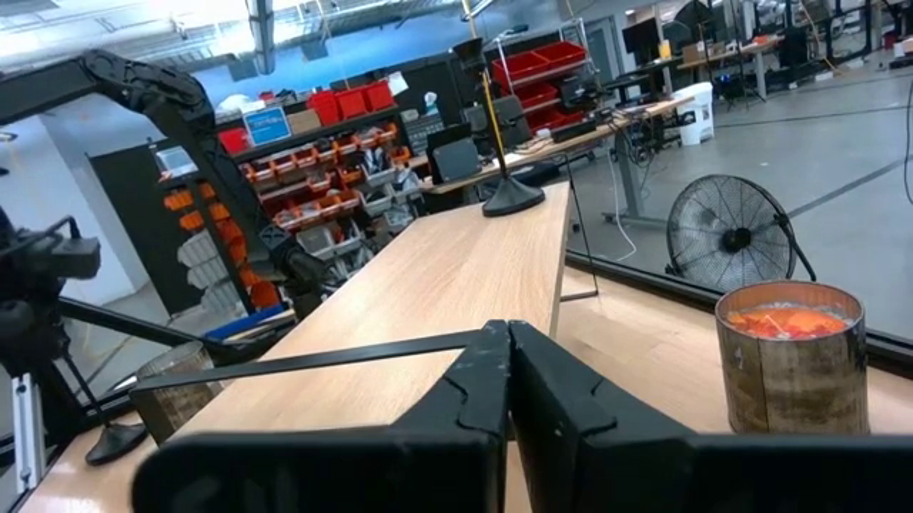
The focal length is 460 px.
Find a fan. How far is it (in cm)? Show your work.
Pixel: (733, 248)
Edge pixels: (666, 232), (792, 232)
Size in the image = 792 - 666 = 126 px
True size ≈ 46.6 cm
Distance from the camera = focal length · true size / size in the image = 460 · 46.6 / 126 = 170.1 cm
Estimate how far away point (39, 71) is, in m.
0.499
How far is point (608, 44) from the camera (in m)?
4.340
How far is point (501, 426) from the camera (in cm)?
6.1
